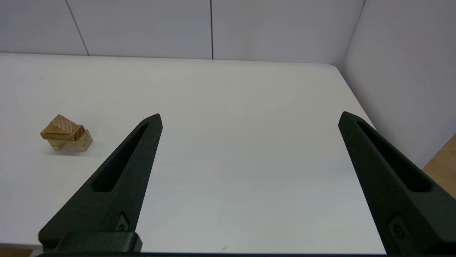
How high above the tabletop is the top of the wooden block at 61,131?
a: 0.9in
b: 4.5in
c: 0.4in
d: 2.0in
d
